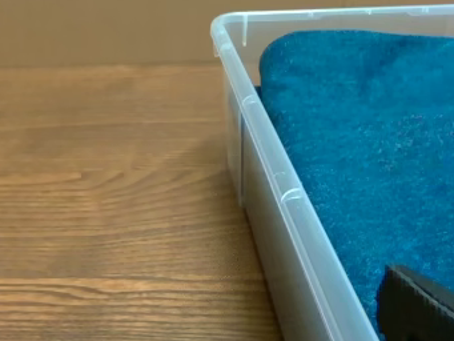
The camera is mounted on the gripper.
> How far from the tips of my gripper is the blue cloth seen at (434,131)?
20.6 cm
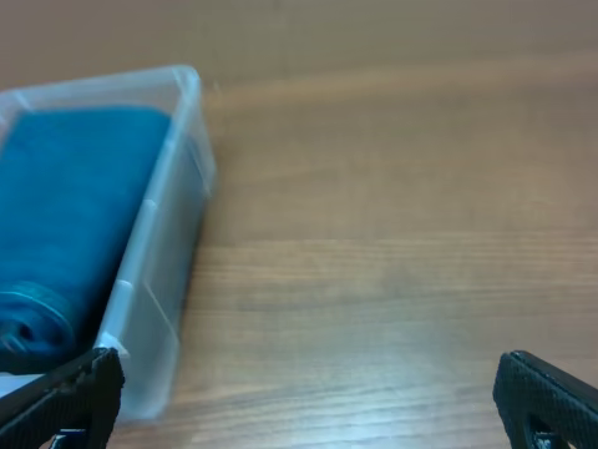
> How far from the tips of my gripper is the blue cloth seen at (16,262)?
32.9 cm
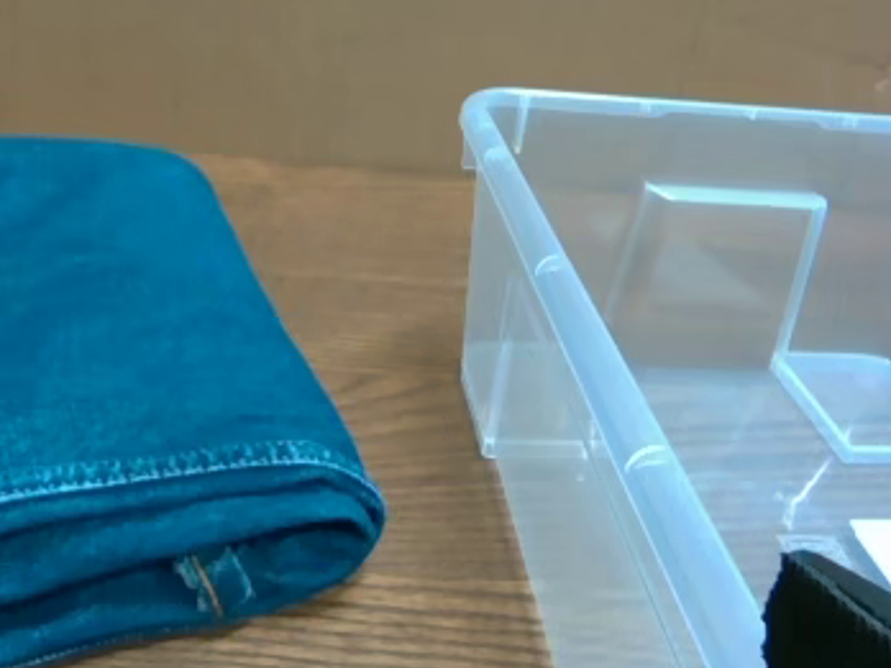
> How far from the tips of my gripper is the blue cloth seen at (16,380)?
23.1 cm
